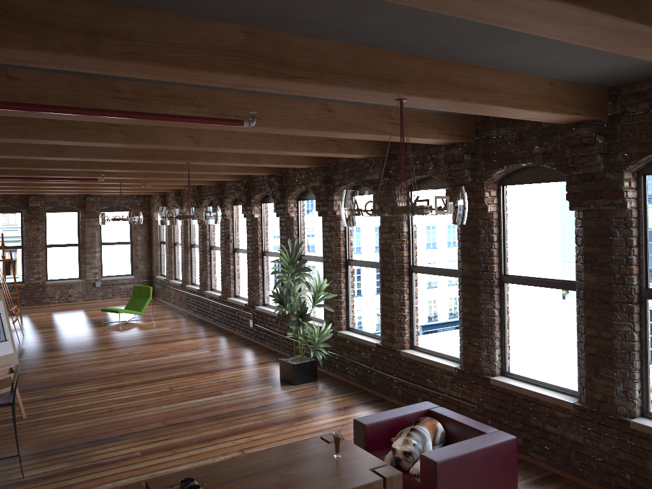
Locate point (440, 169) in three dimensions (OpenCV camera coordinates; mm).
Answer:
(1289, -547, 6324)

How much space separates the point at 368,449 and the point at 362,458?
614 mm

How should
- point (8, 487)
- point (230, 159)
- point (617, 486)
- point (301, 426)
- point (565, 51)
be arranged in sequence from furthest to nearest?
1. point (230, 159)
2. point (301, 426)
3. point (8, 487)
4. point (617, 486)
5. point (565, 51)

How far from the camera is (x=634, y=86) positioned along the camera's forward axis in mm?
4432

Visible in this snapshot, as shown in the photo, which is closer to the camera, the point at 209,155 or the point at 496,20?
the point at 496,20

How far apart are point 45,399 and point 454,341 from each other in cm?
545

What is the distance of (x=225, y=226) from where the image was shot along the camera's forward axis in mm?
12167

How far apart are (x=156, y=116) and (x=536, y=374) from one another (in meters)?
4.29

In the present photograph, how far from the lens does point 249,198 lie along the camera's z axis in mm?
10901

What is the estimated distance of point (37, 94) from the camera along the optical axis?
377 centimetres

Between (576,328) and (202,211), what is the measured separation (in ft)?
14.6

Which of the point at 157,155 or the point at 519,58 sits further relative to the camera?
the point at 157,155

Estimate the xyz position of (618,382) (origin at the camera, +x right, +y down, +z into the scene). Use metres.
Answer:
(2.41, 1.36, 4.65)

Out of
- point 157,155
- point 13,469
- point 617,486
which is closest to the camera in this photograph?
point 617,486

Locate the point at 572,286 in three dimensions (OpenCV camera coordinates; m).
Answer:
(2.26, 0.63, 5.16)

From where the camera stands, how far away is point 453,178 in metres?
6.04

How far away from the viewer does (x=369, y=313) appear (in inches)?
312

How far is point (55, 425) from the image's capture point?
6.62 metres

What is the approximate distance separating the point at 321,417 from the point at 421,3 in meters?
5.66

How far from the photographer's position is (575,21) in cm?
221

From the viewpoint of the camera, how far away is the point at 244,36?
117 inches

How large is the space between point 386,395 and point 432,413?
2.28m

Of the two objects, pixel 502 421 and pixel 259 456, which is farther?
pixel 502 421
